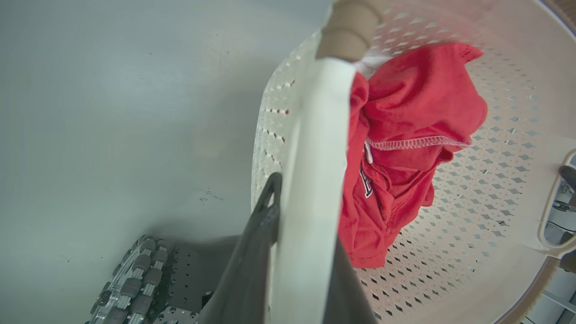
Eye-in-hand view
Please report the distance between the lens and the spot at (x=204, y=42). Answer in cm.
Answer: 28.5 centimetres
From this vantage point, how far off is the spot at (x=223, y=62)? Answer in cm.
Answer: 30.2 centimetres
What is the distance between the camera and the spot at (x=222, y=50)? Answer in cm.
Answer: 29.4 centimetres
